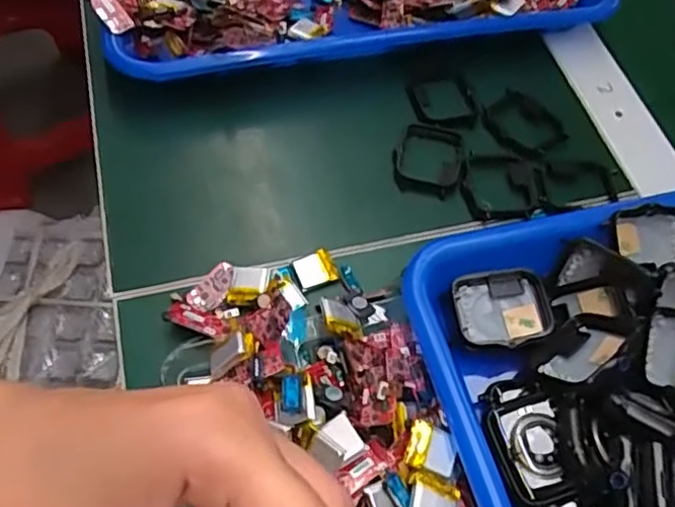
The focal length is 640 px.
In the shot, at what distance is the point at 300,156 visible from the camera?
366 mm

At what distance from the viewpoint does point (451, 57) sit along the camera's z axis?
0.394 m

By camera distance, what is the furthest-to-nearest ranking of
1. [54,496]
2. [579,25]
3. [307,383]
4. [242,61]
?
[579,25]
[242,61]
[307,383]
[54,496]

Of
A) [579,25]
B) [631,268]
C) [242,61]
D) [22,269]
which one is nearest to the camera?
[631,268]

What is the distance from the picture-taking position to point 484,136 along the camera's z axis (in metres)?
0.380

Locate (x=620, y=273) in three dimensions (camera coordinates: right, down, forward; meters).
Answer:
(0.127, 0.009, 0.288)

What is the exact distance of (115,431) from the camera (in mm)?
163

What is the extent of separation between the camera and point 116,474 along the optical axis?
0.519ft

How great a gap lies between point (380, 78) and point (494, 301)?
0.532 ft

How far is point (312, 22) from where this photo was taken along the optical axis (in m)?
0.399

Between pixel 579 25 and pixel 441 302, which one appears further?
pixel 579 25

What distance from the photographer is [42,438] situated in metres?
0.169

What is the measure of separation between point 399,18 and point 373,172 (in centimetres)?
10.5

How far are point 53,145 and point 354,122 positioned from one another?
1.082m

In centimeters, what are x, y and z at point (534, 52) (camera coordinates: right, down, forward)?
(12.3, -12.6, 40.2)

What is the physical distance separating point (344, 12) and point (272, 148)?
4.45 inches

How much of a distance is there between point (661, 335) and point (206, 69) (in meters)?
0.272

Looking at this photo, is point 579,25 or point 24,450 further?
point 579,25

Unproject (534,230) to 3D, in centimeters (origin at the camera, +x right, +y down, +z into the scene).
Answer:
(9.3, -1.1, 30.3)

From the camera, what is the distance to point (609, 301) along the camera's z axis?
0.953 ft

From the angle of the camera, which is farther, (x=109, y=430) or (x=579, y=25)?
(x=579, y=25)

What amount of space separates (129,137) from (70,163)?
995 mm

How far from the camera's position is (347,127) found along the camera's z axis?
1.222ft
